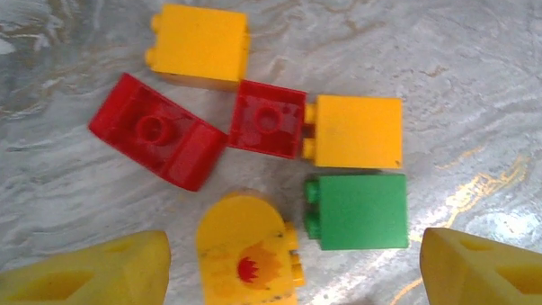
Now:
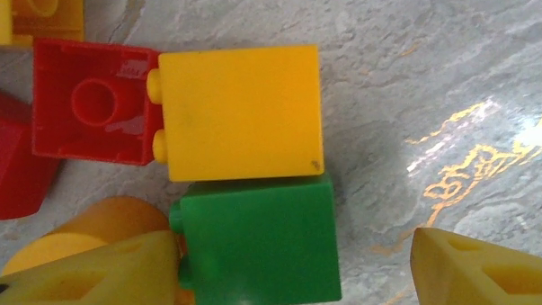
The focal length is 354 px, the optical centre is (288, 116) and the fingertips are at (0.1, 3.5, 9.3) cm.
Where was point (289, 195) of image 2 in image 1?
[382, 178]
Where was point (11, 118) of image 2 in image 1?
[207, 124]
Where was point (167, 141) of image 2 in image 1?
[317, 143]
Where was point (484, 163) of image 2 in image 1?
[483, 185]
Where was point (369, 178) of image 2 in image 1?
[413, 189]
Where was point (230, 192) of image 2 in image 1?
[349, 175]
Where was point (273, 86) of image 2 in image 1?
[377, 118]
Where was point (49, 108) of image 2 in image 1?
[240, 120]
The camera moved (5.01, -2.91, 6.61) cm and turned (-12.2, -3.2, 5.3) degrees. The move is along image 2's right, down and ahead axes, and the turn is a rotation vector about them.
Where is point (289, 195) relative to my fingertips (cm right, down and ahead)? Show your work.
Same point in image 1: (382, 178)
Lens distortion: small
Corrected for the turn = (382, 178) rotated by (12.2, 3.2, -5.3) degrees = (404, 93)
Disparity in x = 404 - 289 = 115 px
Pixels from centre = 404 - 288 = 116 px
Depth = (focal length * move right - pixels from centre * move ahead) / disparity = (354 * 5.01 - 116 * 6.61) / 115 = (1773.54 - 766.76) / 115 = 1006.78 / 115 = 8.8 cm
Right of the camera = (x - centre x) * depth / focal length = (289 - 288) * 8.8 / 354 = 0.0 cm
Down from the camera = (y - centre y) * depth / focal length = (195 - 116) * 8.8 / 354 = 2.0 cm
Offset = (right, down, depth) - fingertips = (0.0, 2.0, 8.8) - (0.1, 3.5, 9.3) = (-0.1, -1.5, -0.5) cm
Would closing now pinch that exact spot? maybe
